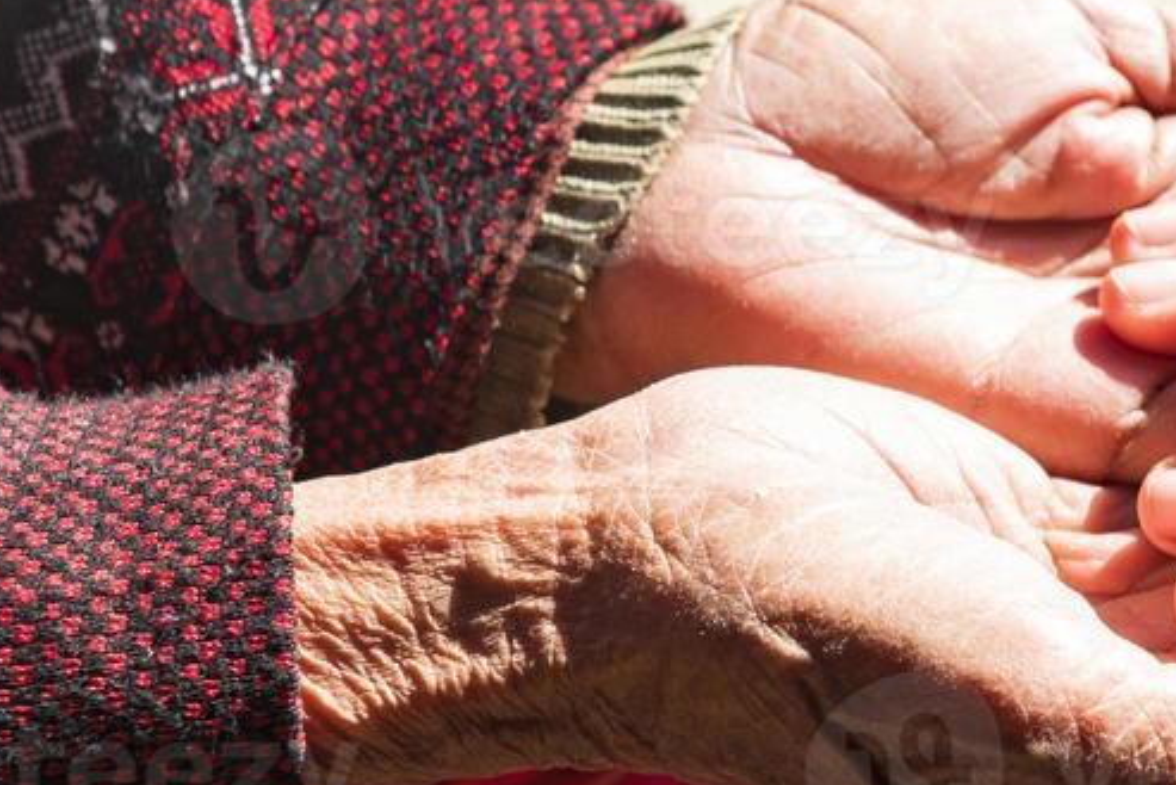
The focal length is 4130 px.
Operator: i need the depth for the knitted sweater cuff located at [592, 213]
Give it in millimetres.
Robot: 665mm
